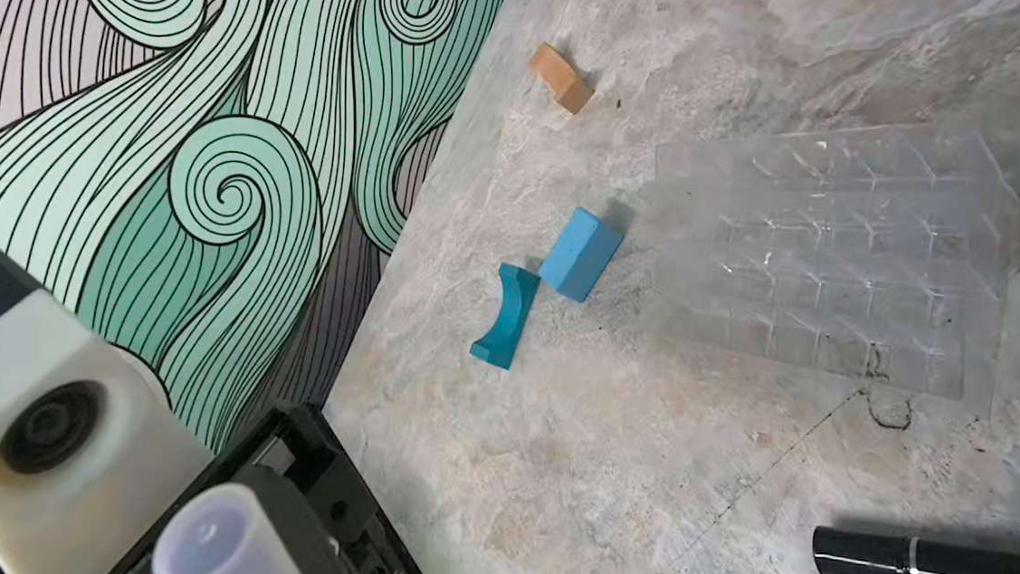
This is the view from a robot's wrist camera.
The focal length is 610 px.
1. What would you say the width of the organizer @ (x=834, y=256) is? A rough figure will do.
12 cm
